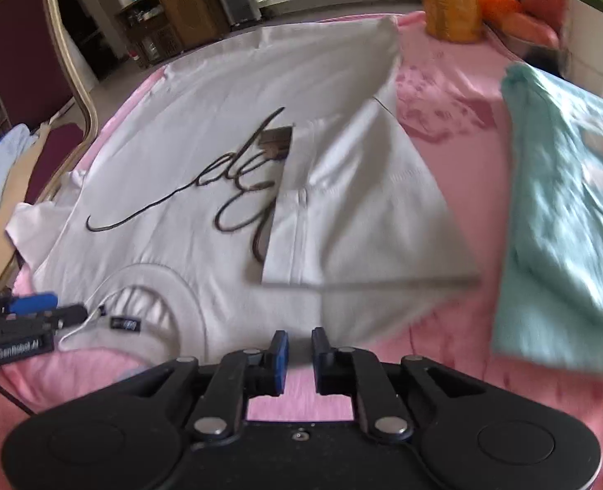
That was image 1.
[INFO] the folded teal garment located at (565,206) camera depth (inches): 5
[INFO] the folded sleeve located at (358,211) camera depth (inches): 8
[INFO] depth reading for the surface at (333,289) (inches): 7
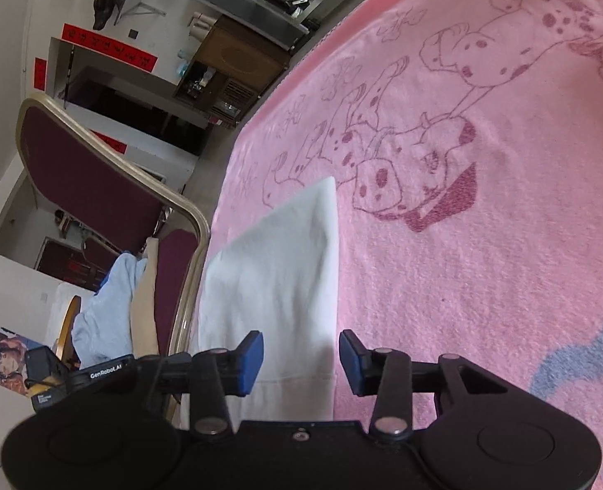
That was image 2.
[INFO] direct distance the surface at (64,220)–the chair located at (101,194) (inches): 171
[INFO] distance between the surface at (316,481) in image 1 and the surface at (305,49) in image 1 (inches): 20
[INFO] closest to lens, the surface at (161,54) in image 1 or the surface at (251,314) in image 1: surface at (251,314) in image 1
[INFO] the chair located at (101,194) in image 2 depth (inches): 21
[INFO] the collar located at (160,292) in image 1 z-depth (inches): 9
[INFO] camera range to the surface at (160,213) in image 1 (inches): 11
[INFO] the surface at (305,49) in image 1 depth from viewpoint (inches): 17
